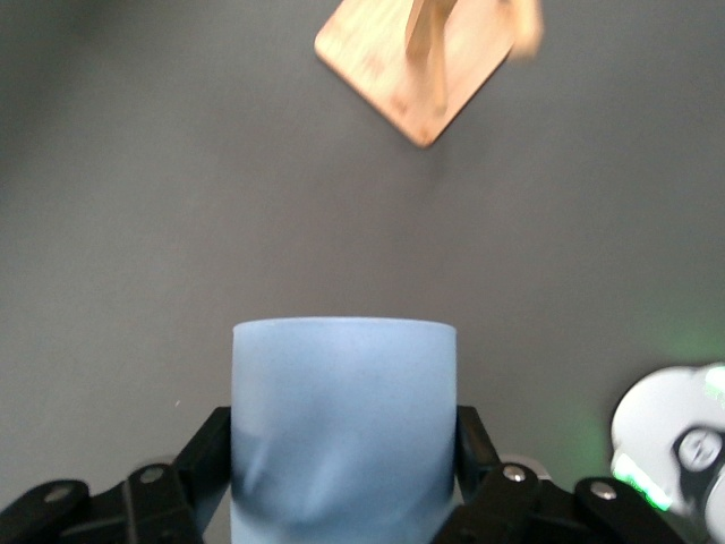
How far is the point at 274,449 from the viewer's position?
11.8 cm

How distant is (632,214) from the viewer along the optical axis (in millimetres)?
498

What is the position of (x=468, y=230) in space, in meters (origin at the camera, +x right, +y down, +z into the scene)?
(0.117, -0.049, 0.502)

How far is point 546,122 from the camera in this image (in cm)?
47.5

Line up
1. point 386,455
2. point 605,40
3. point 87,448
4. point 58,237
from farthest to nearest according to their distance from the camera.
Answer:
1. point 87,448
2. point 58,237
3. point 605,40
4. point 386,455

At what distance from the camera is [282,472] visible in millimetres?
116

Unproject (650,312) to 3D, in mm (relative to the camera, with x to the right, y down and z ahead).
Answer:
(344, 46, 525)

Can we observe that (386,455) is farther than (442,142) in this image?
No

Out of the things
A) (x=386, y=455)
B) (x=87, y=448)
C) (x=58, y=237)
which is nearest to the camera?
(x=386, y=455)

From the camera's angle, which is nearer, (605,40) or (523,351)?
(605,40)

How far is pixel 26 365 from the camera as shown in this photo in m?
0.54

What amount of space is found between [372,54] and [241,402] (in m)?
0.42

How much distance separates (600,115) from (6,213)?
2.212 feet

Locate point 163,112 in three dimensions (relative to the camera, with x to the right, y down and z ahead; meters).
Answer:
(-0.219, -0.174, 0.471)

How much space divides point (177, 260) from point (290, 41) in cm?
27.2

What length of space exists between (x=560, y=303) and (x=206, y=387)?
17.47 inches

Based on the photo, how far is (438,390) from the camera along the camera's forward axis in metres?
0.13

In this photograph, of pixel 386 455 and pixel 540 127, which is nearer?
pixel 386 455

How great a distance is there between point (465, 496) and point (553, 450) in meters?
0.51

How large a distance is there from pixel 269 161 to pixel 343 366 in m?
0.41

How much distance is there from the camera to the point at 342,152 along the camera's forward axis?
1.579 ft

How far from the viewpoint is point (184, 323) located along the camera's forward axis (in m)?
0.53

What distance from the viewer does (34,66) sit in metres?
0.46
